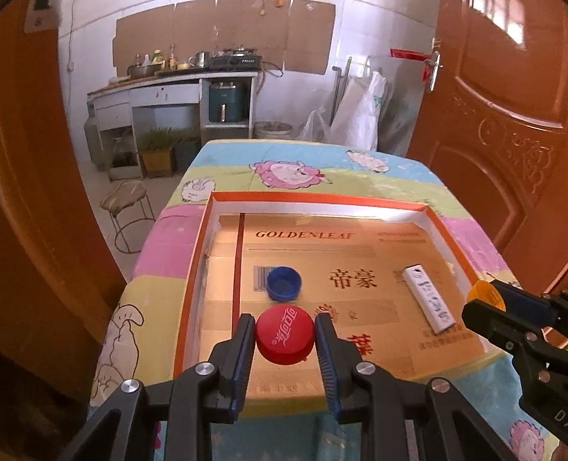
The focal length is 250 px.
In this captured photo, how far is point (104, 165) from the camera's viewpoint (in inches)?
66.67

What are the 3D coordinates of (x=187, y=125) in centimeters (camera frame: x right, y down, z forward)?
(-72.3, -81.3, 169.2)

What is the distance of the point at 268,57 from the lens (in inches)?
63.45

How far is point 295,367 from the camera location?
0.560 feet

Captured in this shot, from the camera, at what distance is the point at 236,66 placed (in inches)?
48.71

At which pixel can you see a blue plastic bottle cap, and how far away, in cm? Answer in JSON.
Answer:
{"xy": [284, 283], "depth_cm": 21.6}

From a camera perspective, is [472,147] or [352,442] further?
[472,147]

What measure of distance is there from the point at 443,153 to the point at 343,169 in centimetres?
60.0

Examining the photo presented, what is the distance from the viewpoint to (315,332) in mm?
111

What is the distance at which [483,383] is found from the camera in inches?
5.89

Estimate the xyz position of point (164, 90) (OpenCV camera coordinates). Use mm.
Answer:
(-741, -900, 1269)

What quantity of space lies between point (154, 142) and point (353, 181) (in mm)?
1743

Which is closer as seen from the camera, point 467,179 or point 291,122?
point 467,179

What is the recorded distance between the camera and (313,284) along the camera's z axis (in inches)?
9.00

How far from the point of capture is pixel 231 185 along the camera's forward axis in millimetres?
373

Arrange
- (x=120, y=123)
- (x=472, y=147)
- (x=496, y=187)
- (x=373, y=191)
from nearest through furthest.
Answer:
1. (x=373, y=191)
2. (x=496, y=187)
3. (x=472, y=147)
4. (x=120, y=123)

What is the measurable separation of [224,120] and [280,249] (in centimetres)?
155.2

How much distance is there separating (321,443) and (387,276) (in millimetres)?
176
